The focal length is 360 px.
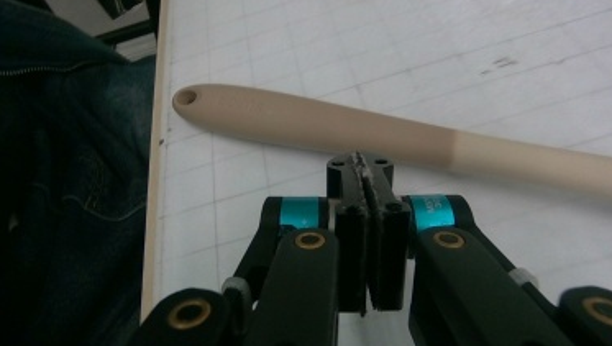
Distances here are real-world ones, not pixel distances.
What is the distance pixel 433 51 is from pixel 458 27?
0.020m

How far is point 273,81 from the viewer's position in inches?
7.03

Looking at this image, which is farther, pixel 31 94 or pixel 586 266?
pixel 31 94

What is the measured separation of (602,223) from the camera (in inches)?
4.35

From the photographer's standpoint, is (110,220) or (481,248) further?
(110,220)

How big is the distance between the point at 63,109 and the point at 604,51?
0.364 meters

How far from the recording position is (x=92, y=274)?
0.231 meters

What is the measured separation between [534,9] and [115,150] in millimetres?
291

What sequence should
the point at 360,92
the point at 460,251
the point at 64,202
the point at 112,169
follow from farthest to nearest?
the point at 112,169
the point at 64,202
the point at 360,92
the point at 460,251

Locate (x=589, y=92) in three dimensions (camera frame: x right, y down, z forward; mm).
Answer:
(111, -31, 134)

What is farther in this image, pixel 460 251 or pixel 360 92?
pixel 360 92

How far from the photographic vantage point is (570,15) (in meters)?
0.154

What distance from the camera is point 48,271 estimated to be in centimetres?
22.1

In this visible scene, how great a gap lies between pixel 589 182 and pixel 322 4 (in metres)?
0.158

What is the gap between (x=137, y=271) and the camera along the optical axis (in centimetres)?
24.6

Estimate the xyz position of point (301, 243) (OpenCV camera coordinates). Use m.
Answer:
(-0.001, 0.013, 0.068)

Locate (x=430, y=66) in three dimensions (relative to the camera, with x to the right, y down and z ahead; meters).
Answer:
(0.057, -0.048, 0.159)

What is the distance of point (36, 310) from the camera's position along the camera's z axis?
0.211m

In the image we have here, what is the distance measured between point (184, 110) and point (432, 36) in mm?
123

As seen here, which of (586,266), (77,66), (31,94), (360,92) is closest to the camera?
(586,266)

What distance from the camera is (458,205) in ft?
0.253

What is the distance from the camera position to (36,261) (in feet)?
0.723

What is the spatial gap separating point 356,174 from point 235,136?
8.5cm
